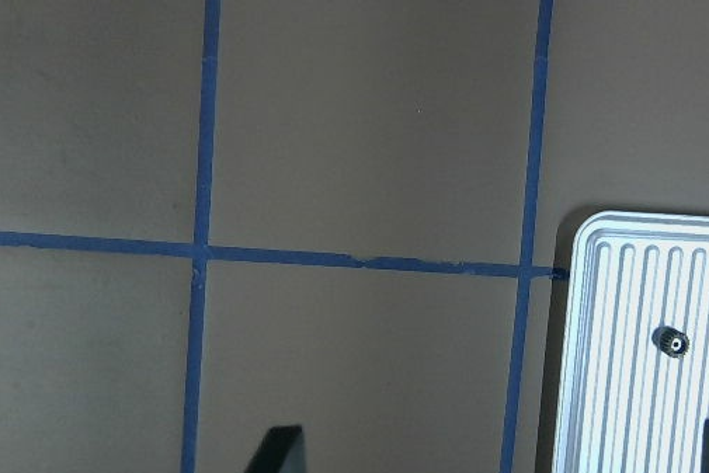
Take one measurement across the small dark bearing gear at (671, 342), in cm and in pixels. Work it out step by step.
Actual span: about 2.9 cm
Opposite edges: (652, 333), (686, 350)
Apparent span = sqrt((686 - 652)^2 + (350 - 333)^2) = 38 px
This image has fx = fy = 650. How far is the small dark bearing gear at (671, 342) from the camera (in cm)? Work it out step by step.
Depth = focal length * actual span / apparent span = 650 * 2.9 / 38 = 49.6 cm
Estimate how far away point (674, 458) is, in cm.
53.8
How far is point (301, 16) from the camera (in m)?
0.462
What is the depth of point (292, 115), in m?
0.469
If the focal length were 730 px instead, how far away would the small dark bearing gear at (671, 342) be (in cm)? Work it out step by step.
Depth = focal length * actual span / apparent span = 730 * 2.9 / 38 = 55.7 cm
